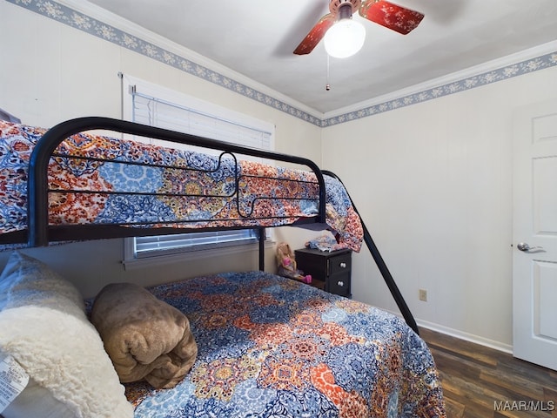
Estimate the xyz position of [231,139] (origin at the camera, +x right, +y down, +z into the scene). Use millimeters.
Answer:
(-438, -639, 2201)

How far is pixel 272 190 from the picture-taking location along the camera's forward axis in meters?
1.13

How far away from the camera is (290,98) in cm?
275

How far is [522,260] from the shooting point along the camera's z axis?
187cm

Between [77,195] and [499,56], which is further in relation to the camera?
[499,56]

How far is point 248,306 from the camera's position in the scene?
140 cm

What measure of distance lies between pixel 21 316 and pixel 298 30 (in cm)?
202

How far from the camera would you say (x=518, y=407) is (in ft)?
4.76

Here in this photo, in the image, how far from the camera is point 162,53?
70.4 inches

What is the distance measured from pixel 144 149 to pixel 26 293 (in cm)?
51

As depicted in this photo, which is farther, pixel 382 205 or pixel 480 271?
pixel 382 205

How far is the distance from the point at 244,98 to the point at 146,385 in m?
2.26

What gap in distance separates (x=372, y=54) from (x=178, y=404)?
2448mm

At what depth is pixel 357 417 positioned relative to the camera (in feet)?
2.54

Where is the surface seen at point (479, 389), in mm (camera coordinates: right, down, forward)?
(1339, 1206, 1592)

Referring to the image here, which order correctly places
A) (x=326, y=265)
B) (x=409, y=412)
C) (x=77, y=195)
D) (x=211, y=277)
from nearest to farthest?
(x=77, y=195)
(x=409, y=412)
(x=211, y=277)
(x=326, y=265)

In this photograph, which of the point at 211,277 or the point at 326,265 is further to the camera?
the point at 326,265

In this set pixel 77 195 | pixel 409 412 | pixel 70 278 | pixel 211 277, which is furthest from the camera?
pixel 211 277

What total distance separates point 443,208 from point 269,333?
2120 millimetres

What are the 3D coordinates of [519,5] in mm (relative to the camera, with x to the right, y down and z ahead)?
(1477, -1247, 1463)

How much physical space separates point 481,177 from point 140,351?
107 inches

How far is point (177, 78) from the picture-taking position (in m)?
1.86

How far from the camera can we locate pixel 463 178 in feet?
7.22
